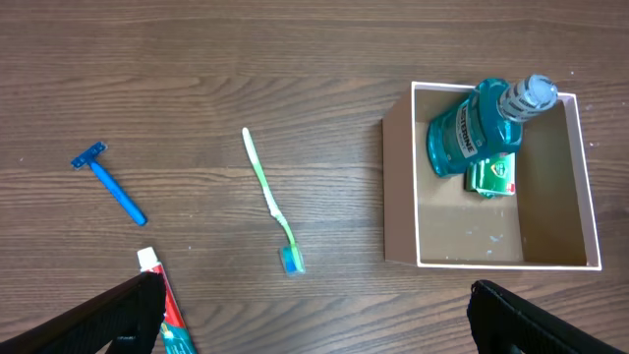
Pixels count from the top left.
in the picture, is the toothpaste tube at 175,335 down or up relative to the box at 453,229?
down
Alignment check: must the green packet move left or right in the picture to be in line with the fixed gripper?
left
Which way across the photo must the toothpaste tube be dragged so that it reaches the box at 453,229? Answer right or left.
right
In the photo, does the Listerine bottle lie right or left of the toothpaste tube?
right
